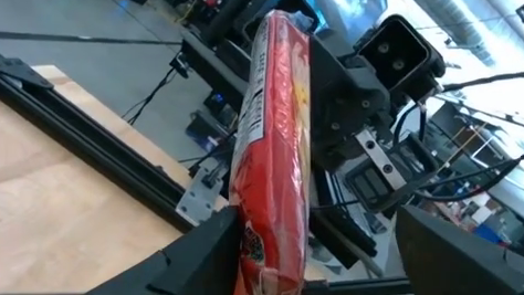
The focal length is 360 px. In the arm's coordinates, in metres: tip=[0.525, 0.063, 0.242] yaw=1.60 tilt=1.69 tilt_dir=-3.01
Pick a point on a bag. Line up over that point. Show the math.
Bag: at (273, 162)
Going straight down, the gripper lands: below the image
Gap right in the image ≈ -0.022 m
Gap up in the image ≈ -0.001 m
Image right, in the arm's axes = (cos(yaw), sin(yaw)) = (cos(1.60), sin(1.60)) = (-0.029, 1.000)
Image up, in the arm's axes = (-sin(yaw), cos(yaw)) = (-1.000, -0.029)
Move = gap right × image right + gap up × image up = -0.022 × (-0.029, 1.000) + (-0.001) × (-1.000, -0.029) = (0.002, -0.022) m
New position = tip + move = (0.525, 0.063) + (0.002, -0.022) = (0.527, 0.041) m
Length of the move = √(0.002² + (-0.022)²) = 0.022 m
Lined up before the move (within 0.02 m)? 0.022 ≥ 0.02, so no
